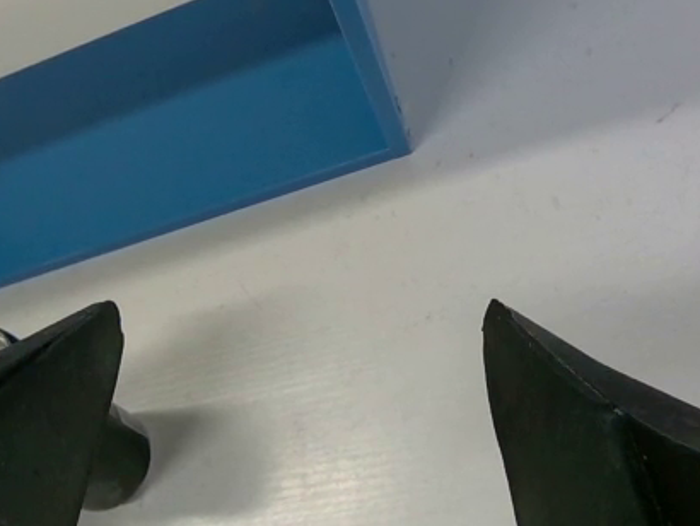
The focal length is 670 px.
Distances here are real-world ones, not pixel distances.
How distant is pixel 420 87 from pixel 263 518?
0.278 metres

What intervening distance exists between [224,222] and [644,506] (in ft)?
1.260

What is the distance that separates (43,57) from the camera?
556 mm

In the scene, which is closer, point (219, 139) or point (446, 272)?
point (446, 272)

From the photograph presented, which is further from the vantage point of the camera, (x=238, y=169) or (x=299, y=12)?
(x=299, y=12)

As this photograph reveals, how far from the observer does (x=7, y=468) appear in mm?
97

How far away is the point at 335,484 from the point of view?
353 millimetres

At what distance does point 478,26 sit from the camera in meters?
0.445

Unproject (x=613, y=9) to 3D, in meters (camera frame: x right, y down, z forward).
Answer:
(0.166, -0.160, 0.423)

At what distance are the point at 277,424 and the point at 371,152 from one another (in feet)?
0.566

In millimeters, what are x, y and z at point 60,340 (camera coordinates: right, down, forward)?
(-51, 14, 115)

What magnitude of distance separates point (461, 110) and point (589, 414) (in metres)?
0.355

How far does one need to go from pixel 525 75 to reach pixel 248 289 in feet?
0.715

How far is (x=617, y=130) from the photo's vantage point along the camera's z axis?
1.277 ft

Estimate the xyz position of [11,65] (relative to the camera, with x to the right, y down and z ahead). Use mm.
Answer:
(-295, -172, 565)

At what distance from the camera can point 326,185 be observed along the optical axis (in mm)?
428

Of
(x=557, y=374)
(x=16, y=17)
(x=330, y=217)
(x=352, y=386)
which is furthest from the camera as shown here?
(x=16, y=17)

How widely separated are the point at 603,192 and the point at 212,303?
239mm

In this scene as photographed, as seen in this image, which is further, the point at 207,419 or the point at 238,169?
the point at 238,169

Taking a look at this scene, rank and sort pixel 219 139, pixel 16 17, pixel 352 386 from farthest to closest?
pixel 16 17 → pixel 219 139 → pixel 352 386

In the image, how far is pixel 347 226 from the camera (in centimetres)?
41.2

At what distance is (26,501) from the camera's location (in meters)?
0.103

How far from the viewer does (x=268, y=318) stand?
0.401 metres
